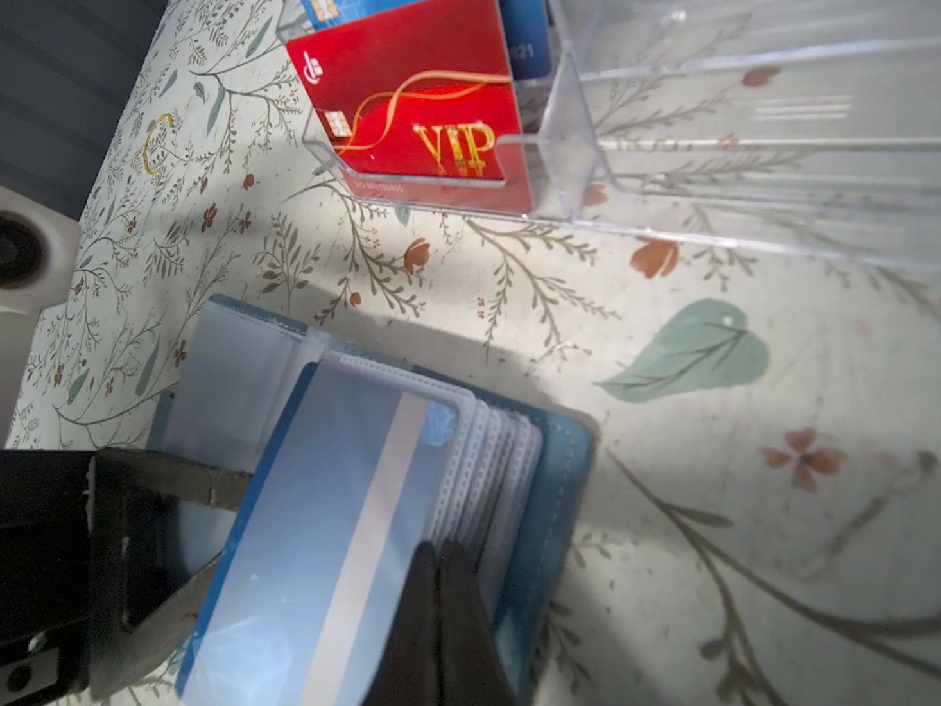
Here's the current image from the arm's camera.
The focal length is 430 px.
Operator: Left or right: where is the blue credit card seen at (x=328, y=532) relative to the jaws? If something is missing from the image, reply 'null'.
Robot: Left
